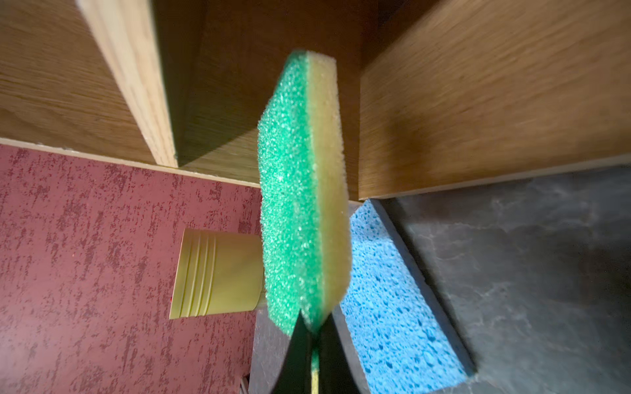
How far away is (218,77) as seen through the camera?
15.5 centimetres

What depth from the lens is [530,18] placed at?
10.7 centimetres

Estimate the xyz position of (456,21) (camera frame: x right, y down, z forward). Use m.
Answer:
(0.092, -0.101, 0.140)

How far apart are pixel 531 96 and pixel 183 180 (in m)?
0.55

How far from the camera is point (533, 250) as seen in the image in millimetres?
111

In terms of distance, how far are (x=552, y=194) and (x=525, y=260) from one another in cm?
3.3

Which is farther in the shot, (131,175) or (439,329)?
(131,175)

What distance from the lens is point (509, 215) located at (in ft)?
0.40

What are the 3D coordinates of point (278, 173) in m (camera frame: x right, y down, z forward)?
(-0.015, -0.008, 0.107)

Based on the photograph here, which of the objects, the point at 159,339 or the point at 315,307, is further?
the point at 159,339

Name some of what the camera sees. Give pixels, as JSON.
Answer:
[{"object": "green sponge", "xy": [296, 190]}]

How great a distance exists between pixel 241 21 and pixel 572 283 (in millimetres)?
243

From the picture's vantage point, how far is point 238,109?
0.16 meters

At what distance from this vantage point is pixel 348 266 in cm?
8.3

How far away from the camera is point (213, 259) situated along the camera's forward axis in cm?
29.8

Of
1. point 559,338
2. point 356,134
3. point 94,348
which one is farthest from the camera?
point 94,348

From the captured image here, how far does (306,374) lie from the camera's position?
0.06 meters

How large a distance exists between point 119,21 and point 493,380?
0.20 metres
